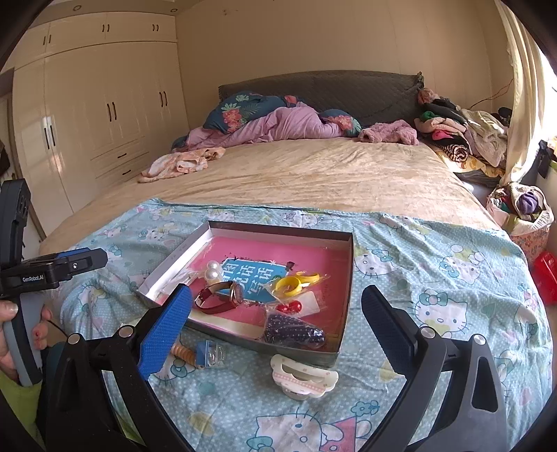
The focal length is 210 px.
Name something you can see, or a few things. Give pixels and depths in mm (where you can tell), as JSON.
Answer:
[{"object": "open shallow box", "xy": [347, 278]}, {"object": "small blue box", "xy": [204, 353], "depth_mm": 195}, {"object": "dark dotted pouch", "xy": [292, 330], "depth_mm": 215}, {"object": "red-strap watch", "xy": [219, 296], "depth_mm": 308}, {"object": "basket", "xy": [522, 212]}, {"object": "white hair clip", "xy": [305, 377], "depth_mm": 180}]

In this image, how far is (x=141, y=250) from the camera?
17.12 inches

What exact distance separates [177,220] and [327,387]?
0.529 m

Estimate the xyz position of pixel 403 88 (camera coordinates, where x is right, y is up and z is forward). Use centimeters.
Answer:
(112.9, 124.8, 135.0)

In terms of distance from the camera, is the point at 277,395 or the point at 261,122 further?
the point at 261,122

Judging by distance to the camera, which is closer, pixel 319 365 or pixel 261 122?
pixel 319 365

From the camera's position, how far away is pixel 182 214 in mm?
579

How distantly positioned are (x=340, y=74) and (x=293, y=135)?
927mm

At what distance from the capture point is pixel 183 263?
37.7 cm

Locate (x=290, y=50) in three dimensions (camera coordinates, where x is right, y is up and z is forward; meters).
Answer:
(0.146, 1.866, 1.670)

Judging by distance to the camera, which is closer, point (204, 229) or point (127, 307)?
point (127, 307)

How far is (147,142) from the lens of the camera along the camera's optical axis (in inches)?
82.24

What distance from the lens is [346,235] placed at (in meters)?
0.358

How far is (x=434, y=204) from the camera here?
48.5 centimetres

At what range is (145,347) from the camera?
6.2 cm

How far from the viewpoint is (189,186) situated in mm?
804

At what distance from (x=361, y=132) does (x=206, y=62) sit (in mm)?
2218

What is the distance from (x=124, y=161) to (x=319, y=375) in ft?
8.417
